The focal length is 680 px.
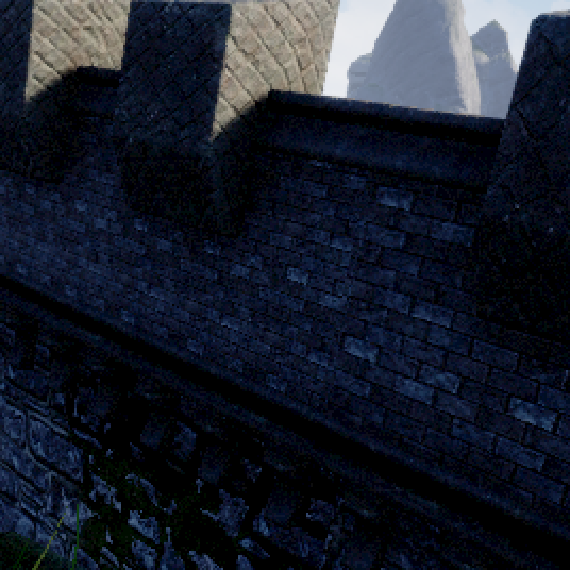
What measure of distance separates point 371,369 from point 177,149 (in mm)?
2534

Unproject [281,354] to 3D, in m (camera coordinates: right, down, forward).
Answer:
(0.00, 0.63, 6.00)

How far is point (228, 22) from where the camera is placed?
231 inches

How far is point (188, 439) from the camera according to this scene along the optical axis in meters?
7.60

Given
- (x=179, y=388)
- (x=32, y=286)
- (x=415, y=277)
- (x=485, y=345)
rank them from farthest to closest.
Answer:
1. (x=32, y=286)
2. (x=179, y=388)
3. (x=415, y=277)
4. (x=485, y=345)

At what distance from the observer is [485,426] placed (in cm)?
461

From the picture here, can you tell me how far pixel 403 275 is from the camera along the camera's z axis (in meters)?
5.17

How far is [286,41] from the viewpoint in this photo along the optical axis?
20.7 feet

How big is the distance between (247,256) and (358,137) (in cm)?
151

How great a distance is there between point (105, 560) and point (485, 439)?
5.93 meters

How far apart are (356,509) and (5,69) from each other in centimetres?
604

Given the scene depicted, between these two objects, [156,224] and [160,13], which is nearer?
[160,13]

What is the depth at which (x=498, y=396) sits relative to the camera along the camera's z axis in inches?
179

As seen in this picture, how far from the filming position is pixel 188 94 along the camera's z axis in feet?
20.2

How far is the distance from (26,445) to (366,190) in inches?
269

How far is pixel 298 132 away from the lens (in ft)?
19.5

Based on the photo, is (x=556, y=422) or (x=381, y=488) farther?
(x=381, y=488)

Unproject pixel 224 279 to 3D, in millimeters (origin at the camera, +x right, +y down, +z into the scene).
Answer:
(-519, -14, 6546)

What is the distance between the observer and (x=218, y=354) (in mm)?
6570

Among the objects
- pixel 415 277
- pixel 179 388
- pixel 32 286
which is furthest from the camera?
pixel 32 286

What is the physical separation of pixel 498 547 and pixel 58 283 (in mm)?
5971

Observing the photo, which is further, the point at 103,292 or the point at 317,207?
the point at 103,292

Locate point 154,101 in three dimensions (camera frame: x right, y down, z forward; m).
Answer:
(-1.07, -1.54, 6.45)
